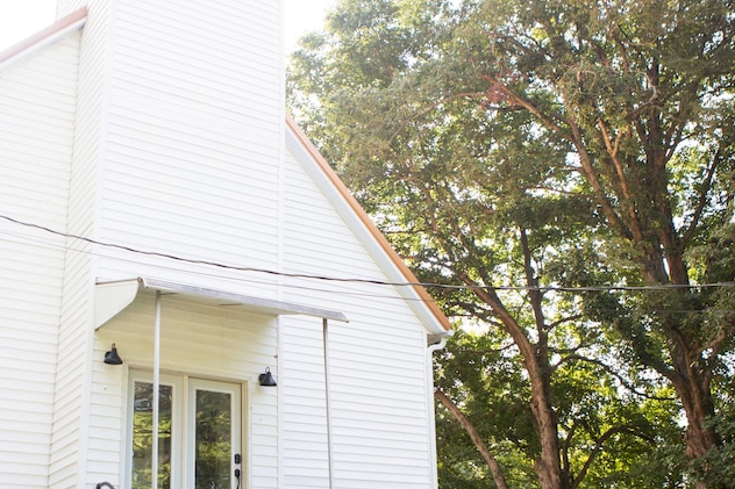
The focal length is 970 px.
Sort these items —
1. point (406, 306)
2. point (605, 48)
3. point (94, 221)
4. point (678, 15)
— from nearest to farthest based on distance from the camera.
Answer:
point (94, 221)
point (406, 306)
point (678, 15)
point (605, 48)

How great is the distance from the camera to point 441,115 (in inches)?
747

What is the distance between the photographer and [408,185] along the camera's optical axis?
1991cm

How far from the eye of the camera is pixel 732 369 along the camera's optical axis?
56.9 feet

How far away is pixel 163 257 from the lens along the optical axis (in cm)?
1024

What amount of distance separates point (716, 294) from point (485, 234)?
274 inches

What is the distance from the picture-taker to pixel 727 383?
15.8 m

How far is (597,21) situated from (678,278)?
4.62 m

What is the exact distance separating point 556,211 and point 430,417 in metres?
7.84

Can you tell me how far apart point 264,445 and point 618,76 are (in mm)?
9088

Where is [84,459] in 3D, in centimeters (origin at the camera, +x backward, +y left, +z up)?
(-896, 269, -204)

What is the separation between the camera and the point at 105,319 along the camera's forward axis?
368 inches

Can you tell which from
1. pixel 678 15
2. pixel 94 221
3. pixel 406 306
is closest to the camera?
pixel 94 221

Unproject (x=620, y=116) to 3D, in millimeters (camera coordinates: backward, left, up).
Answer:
(-16474, -4159, 2091)

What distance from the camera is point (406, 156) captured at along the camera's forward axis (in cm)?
1874

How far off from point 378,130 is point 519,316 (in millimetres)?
6278

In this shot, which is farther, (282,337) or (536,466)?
(536,466)

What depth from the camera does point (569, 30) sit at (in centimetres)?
1879

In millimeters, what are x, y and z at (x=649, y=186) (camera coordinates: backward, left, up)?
(-17959, -5075, 1028)

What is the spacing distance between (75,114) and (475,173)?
28.4 ft

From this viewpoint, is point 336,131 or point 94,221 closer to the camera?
point 94,221

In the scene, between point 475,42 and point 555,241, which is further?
point 555,241

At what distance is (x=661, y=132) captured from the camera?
17973mm
